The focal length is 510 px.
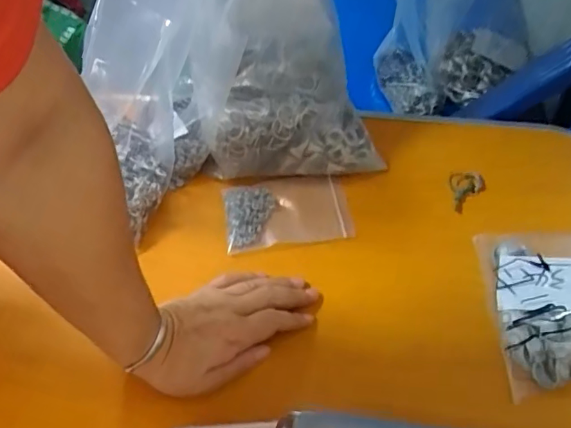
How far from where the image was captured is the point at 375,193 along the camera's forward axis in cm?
50.7

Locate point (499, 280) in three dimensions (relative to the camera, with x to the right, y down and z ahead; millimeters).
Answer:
(172, 53, 407)

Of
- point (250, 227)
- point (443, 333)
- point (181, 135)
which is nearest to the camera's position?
point (443, 333)

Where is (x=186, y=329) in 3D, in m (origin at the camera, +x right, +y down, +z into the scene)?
(-0.076, 0.089, 0.388)

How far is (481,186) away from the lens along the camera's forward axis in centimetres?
50.3

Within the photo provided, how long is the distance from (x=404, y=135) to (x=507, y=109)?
10.8 centimetres

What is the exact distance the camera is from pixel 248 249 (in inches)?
18.59

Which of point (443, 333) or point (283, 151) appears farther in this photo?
point (283, 151)

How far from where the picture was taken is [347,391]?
41.8 centimetres

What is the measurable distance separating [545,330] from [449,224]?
13.5cm

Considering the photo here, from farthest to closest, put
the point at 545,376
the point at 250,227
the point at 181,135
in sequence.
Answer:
the point at 181,135 → the point at 250,227 → the point at 545,376

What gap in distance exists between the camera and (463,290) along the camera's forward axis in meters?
0.44

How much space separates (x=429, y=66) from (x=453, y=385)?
17.97 inches

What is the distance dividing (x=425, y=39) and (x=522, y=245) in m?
0.41

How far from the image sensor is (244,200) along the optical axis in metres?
0.50

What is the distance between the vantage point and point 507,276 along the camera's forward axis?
0.41 m

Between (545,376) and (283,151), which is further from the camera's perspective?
(283,151)

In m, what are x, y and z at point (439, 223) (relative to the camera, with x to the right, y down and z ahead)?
(0.146, 0.009, 0.480)

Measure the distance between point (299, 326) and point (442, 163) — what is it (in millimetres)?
223

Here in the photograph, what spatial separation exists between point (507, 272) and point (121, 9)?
423 millimetres

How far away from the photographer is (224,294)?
417 millimetres

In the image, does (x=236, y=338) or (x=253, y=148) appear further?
(x=253, y=148)

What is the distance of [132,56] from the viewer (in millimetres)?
519
